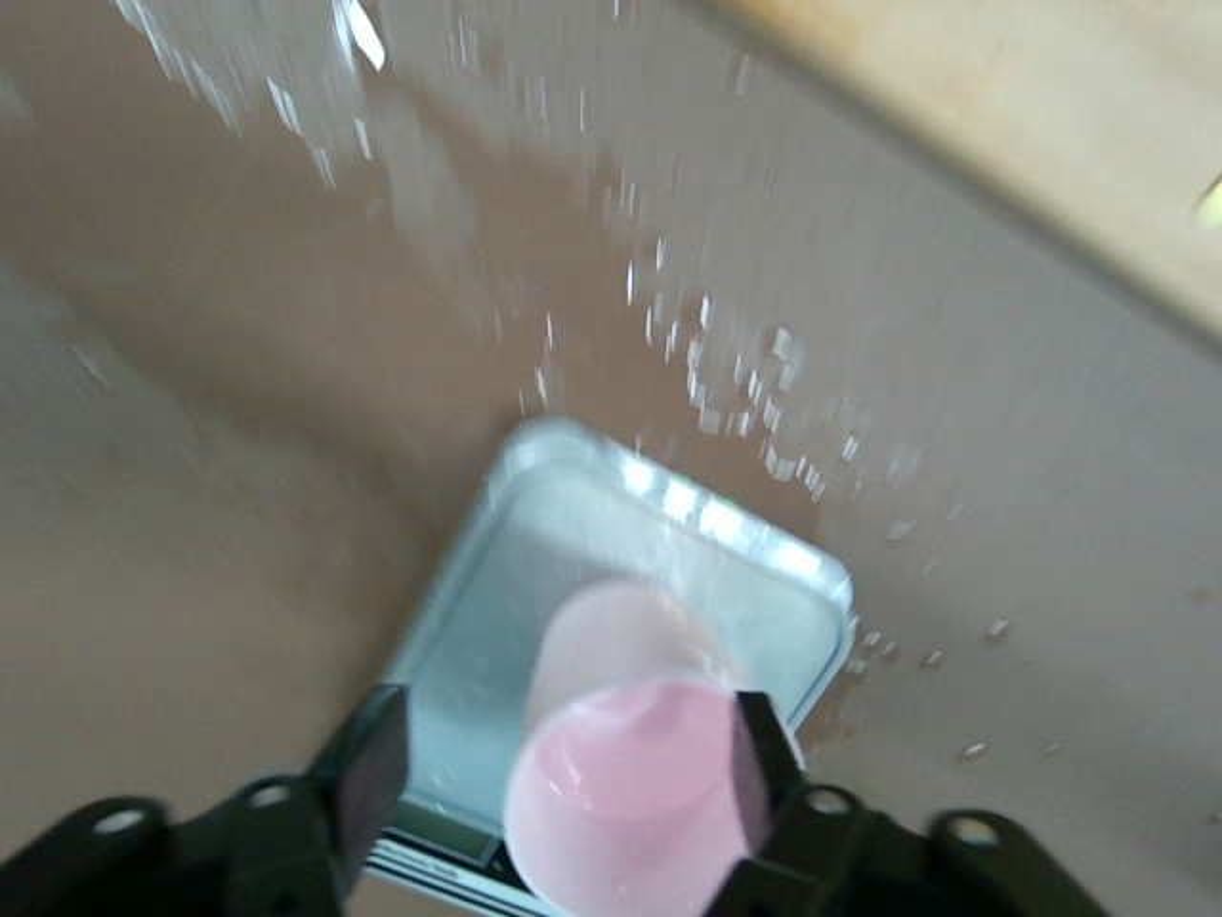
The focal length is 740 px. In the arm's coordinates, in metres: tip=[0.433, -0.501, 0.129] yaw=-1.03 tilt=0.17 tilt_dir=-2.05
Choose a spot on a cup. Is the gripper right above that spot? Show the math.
Cup: pixel (625, 812)
Spot straight below the gripper: (568, 713)
Offset right in the image: about 0.015 m
Offset up in the image: about -0.050 m
Image right, in the arm's axes = (cos(yaw), sin(yaw)) = (cos(-1.03), sin(-1.03)) = (0.515, -0.857)
Image up, in the arm's axes = (-sin(yaw), cos(yaw)) = (0.857, 0.515)
Move = offset right * image right + offset up * image up = 0.015 * (0.515, -0.857) + (-0.050) * (0.857, 0.515) = (-0.035, -0.039) m
New position = tip + move = (0.433, -0.501) + (-0.035, -0.039) = (0.398, -0.540) m
Length of the move = sqrt((-0.035)^2 + (-0.039)^2) = 0.052 m
Lined up (within 0.02 m)? 0.052 >= 0.02, so no
